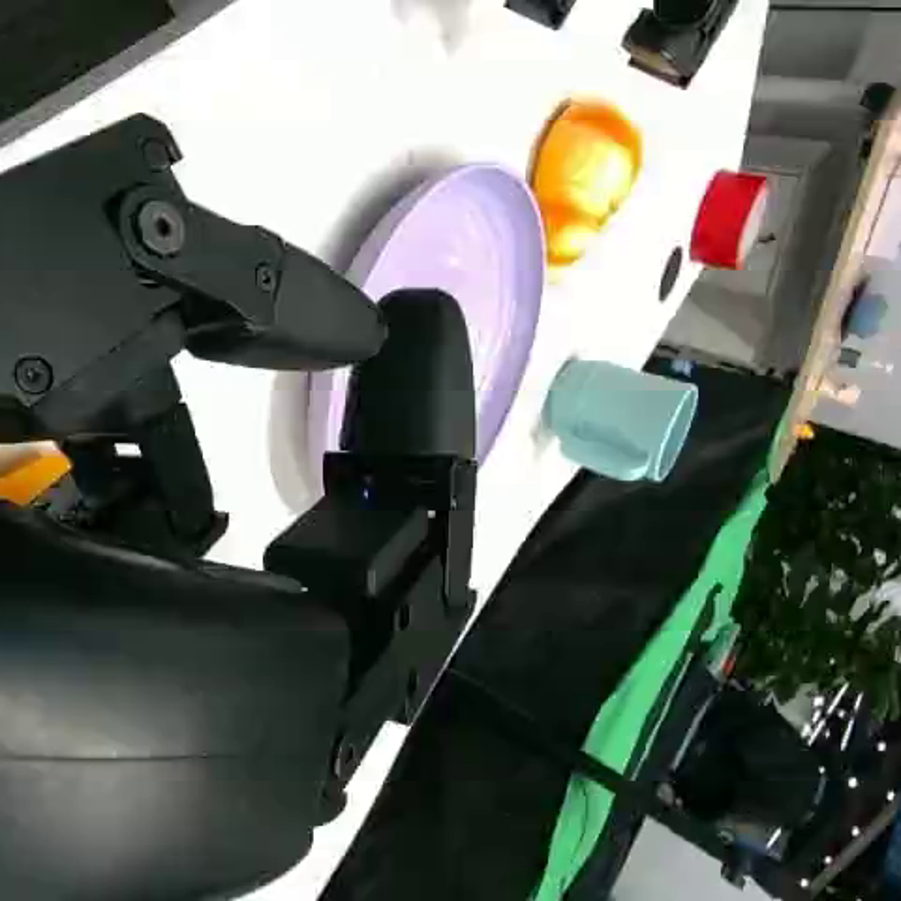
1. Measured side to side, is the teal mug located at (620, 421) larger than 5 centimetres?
Yes
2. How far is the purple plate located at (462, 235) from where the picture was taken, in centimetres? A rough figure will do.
Approx. 37 centimetres
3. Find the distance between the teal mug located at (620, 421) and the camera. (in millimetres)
Approx. 540 millimetres
